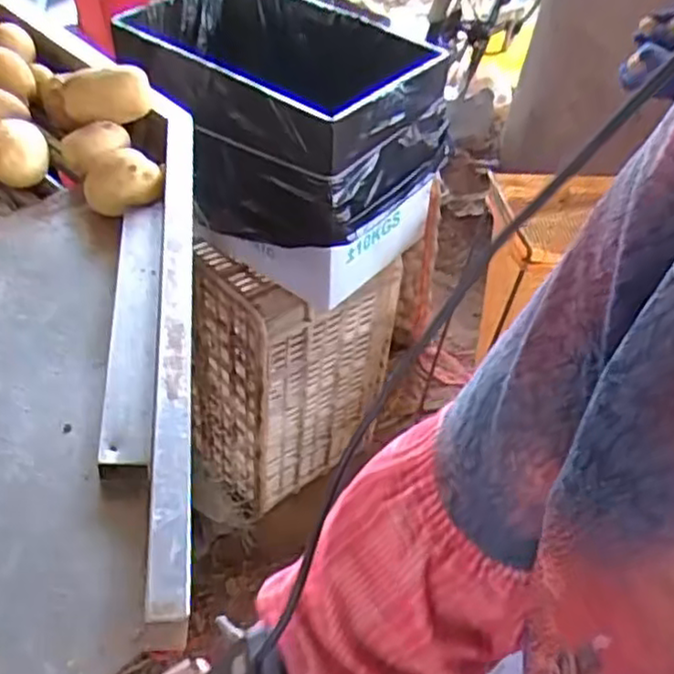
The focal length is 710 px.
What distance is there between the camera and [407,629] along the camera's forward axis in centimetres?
32.0

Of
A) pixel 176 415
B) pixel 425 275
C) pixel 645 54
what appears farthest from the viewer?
pixel 425 275

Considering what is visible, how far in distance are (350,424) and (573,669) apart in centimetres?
101.8

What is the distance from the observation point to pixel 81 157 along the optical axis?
671 mm

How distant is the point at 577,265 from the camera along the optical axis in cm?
23.5

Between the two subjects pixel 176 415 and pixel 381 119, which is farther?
pixel 381 119

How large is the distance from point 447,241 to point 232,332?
3.023ft

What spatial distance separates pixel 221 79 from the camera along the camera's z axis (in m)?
0.778

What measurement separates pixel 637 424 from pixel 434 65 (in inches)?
27.48

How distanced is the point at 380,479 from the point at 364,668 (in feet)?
0.314

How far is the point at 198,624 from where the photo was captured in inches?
42.97

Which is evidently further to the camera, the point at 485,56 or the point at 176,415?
the point at 485,56

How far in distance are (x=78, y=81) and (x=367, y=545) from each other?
55.7 centimetres

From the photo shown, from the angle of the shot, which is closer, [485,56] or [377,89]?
[377,89]

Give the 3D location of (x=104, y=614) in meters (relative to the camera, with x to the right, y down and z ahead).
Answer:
(-0.145, 0.173, 0.436)

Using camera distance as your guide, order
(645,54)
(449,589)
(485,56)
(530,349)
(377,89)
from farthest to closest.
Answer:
(485,56)
(645,54)
(377,89)
(449,589)
(530,349)

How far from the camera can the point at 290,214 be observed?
0.857 m

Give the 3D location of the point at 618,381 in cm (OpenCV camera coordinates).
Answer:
(7.6, 1.2, 19.1)

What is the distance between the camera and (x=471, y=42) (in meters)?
1.742

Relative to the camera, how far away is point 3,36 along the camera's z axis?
2.481 feet

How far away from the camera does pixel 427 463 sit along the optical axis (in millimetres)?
302

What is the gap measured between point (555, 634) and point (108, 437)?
35.6 cm

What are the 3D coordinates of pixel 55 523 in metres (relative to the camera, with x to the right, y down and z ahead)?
(-0.189, 0.125, 0.471)
